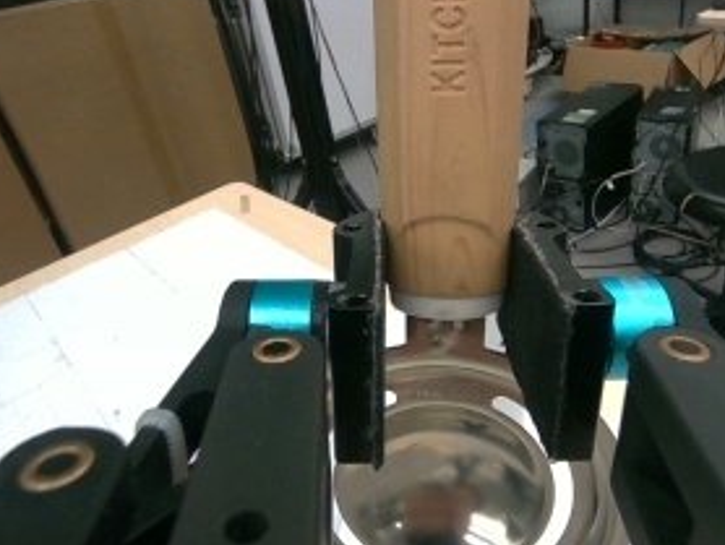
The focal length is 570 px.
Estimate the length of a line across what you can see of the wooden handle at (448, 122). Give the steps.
Real span ≈ 2.4 cm
Edges: (379, 122), (520, 122)
Span in pixels = 520 - 379 = 141 px
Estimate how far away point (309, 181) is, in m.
1.767
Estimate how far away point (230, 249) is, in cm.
72.6
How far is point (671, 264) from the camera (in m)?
1.586
